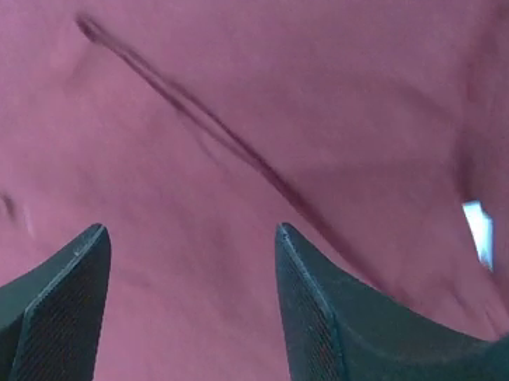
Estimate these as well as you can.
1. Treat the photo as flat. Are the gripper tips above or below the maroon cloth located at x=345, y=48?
The gripper tips appear below the maroon cloth located at x=345, y=48 in the photo.
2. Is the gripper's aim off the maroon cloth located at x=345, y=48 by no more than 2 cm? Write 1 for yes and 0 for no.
0
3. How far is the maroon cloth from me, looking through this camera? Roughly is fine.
The camera sees the maroon cloth at a depth of 19 cm.
